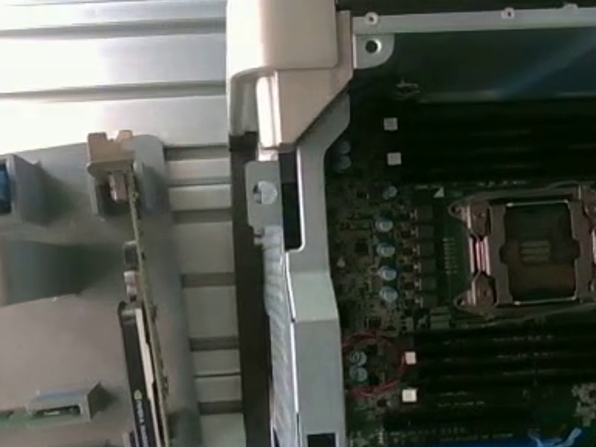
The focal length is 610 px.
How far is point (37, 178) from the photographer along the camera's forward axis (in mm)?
355

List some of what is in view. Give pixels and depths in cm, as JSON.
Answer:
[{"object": "processor socket", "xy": [541, 249], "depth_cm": 37.6}]

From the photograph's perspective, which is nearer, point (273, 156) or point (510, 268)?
point (273, 156)

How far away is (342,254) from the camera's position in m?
0.366

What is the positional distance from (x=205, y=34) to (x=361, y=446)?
0.271 meters

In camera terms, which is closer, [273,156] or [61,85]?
[273,156]

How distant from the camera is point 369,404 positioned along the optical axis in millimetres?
362

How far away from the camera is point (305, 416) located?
8.23 inches

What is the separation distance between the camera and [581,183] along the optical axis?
1.253 ft

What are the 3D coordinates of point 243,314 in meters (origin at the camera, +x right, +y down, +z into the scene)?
(-0.033, 0.054, 0.361)

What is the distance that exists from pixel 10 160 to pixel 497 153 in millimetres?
282

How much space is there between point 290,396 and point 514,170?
0.224 metres

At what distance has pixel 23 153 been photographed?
0.361 m

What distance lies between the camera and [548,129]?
1.253 feet

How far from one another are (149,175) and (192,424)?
0.502 ft

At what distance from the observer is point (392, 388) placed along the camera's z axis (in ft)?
1.191

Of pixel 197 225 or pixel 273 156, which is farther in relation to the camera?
pixel 197 225

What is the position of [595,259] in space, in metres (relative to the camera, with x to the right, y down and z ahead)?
(0.177, 0.022, 0.379)
